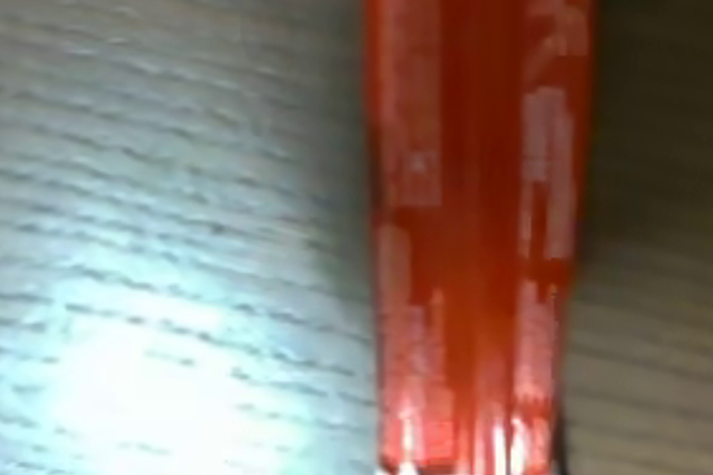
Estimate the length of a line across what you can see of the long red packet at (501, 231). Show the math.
True size ≈ 3.0 cm
Opposite edges: (372, 231), (577, 231)
Apparent size = 577 - 372 = 205 px
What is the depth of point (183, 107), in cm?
11.6
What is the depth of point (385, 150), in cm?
10.7
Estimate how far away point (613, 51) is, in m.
0.11
